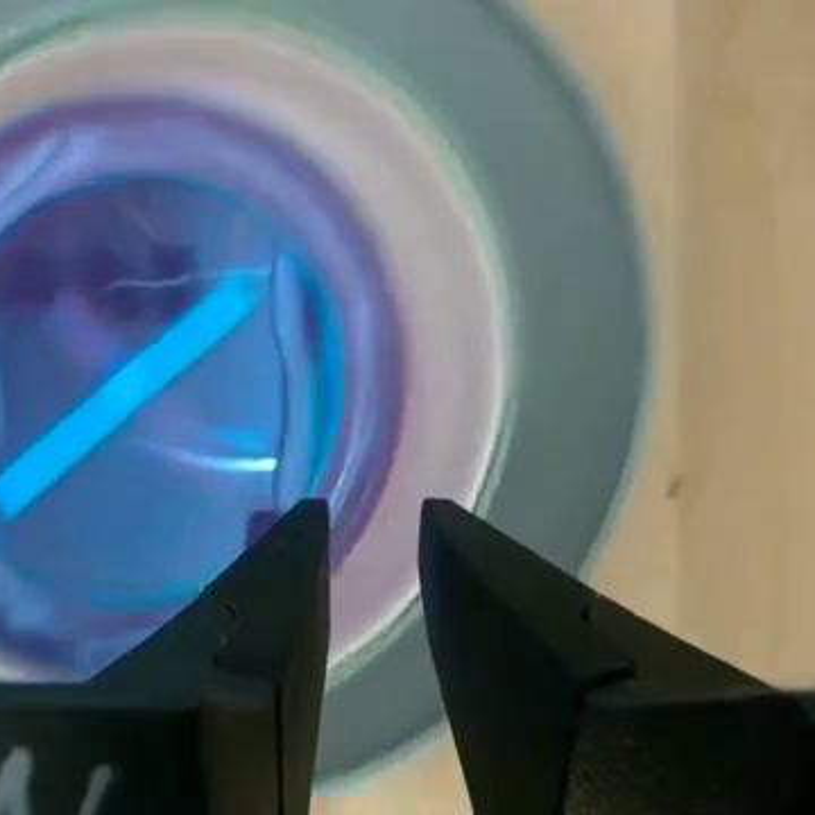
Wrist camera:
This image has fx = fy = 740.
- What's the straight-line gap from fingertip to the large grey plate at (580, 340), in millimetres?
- 118 mm.
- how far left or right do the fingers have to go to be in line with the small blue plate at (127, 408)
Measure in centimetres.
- 6.5 cm to the left.
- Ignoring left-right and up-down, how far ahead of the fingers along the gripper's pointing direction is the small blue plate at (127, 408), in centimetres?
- 10.5 cm.
